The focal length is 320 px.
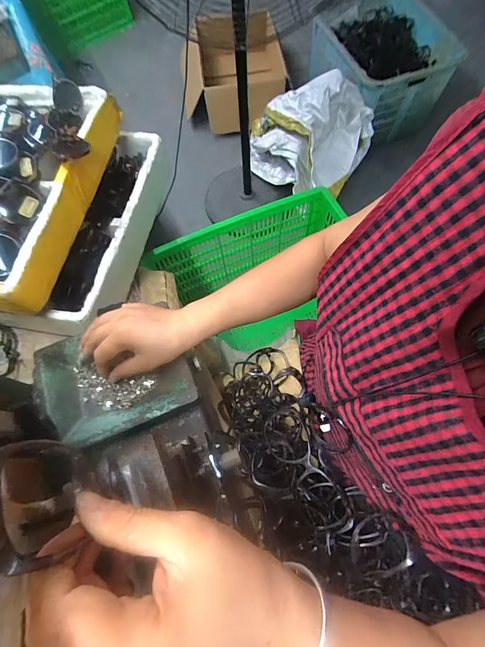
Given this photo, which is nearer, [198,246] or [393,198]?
[393,198]

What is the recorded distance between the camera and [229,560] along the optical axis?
0.157m

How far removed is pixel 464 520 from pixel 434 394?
0.092 metres

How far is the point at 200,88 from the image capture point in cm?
154.8

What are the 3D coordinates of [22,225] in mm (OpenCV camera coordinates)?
(-285, -126, 409)

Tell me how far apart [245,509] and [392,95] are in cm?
158.6

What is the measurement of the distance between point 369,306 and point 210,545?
0.683ft

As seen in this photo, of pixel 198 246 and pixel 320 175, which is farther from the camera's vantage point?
pixel 320 175

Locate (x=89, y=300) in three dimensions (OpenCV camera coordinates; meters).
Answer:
(-0.214, -0.032, 0.442)

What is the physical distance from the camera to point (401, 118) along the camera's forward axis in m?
1.411

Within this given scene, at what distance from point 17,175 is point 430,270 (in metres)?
0.500

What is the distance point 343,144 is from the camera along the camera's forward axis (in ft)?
4.159

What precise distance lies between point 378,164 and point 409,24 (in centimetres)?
54.4

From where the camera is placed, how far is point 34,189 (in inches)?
17.24

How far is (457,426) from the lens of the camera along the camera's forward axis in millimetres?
205

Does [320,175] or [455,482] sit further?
[320,175]

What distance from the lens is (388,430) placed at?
25.5cm

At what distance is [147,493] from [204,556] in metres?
0.109

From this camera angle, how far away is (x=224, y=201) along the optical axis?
1.571m

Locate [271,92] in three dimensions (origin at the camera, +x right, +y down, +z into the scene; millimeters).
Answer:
(160, -1260, 1725)

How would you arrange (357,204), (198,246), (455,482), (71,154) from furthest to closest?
1. (357,204)
2. (198,246)
3. (71,154)
4. (455,482)

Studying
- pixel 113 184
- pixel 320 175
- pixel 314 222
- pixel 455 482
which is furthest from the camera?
pixel 320 175

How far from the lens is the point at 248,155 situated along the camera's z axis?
1515 mm
